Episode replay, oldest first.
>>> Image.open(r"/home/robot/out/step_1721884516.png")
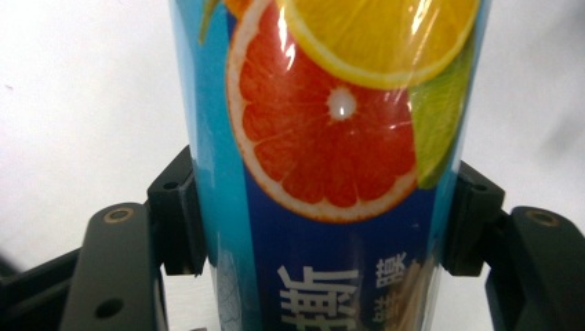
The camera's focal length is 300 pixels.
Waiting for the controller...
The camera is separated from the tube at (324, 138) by 2.2 inches.
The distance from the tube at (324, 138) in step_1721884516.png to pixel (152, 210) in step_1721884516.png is 2.0 inches.
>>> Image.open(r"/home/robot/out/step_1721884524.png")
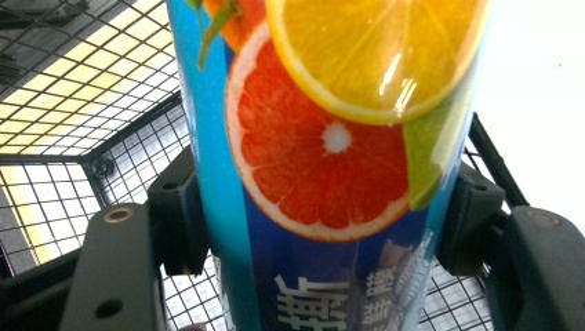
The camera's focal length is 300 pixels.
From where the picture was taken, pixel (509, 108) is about 6.3 inches away.
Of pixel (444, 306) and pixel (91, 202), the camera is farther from pixel (91, 202).
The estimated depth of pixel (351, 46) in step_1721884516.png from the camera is 2.0 inches.
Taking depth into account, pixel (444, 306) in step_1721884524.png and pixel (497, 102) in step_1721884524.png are 4.6 inches apart.
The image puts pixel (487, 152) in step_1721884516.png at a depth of 7.5 inches.
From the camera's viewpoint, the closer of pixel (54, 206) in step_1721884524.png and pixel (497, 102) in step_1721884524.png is pixel (497, 102) in step_1721884524.png.
